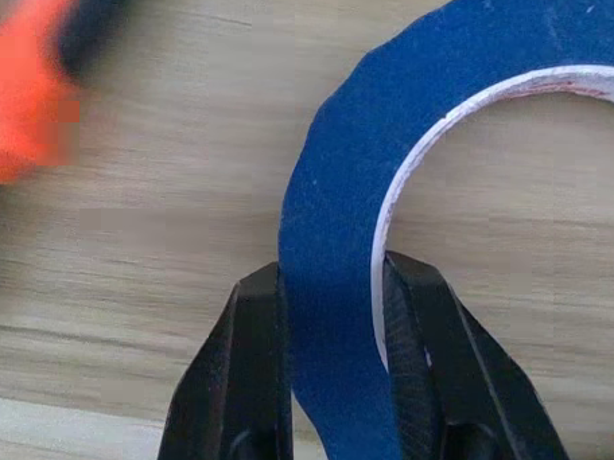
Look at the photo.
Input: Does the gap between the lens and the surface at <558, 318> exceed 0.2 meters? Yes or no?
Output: no
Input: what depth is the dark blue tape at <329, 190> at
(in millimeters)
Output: About 97 millimeters.
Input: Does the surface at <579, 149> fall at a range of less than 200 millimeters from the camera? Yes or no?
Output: yes
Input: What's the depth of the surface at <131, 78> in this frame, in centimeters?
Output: 11.3 centimeters or so.
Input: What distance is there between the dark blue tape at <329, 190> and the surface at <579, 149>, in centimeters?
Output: ~5.9 centimeters
